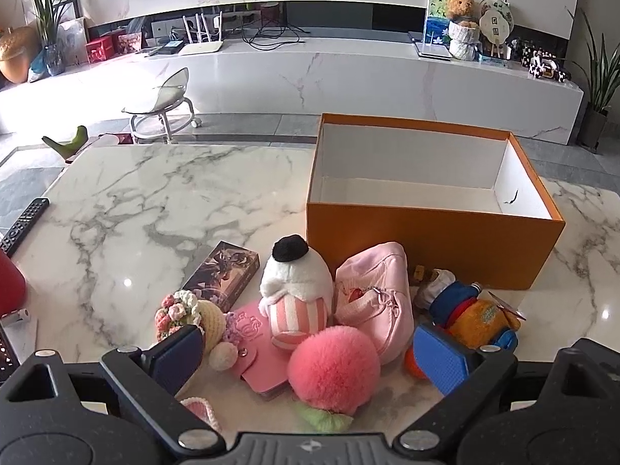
How wide do my fingers need to spread to hold the fluffy pink pom-pom at 334,369?

7.9 cm wide.

How far is the orange box at 455,193 located from the pink fabric pouch at 371,291?

About 30.7 cm apart.

what depth is the fluffy pink pom-pom at 334,369 at

Approximately 29.3 cm.

What depth would a depth sensor at the camera report for the orange box?

Roughly 56.8 cm.

